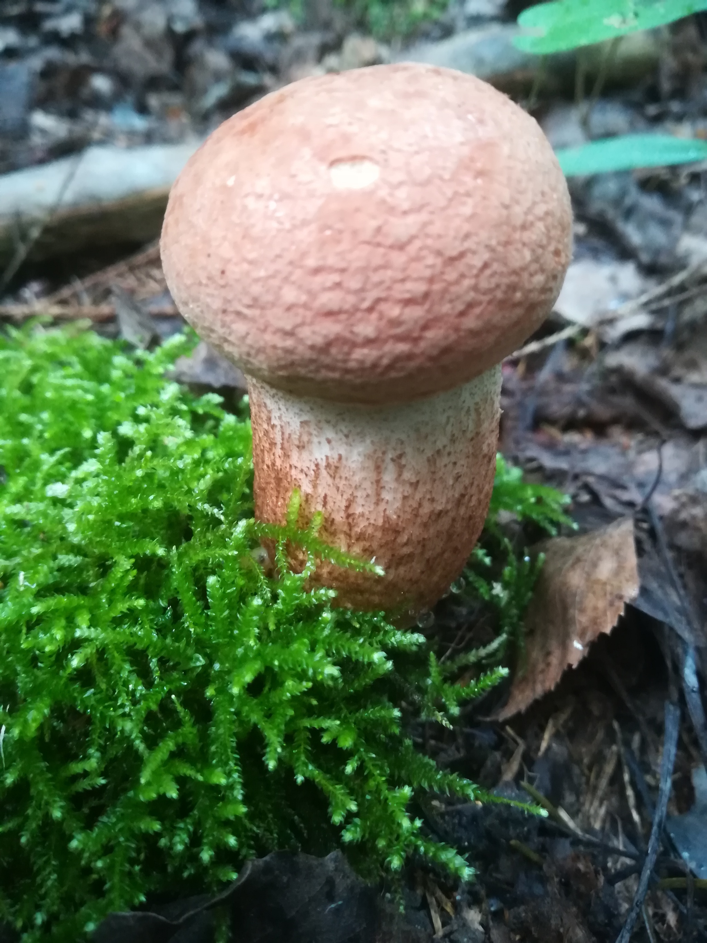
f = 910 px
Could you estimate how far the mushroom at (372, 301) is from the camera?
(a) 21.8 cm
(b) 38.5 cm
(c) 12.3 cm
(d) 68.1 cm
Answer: c
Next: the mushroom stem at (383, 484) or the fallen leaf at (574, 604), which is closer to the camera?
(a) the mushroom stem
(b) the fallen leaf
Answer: a
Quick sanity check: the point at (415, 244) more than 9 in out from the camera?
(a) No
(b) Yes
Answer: a
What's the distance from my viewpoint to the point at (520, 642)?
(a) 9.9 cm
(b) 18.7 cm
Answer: b
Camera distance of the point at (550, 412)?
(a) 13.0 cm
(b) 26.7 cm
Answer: b
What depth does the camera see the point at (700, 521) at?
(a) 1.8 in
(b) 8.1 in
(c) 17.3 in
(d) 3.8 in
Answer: b
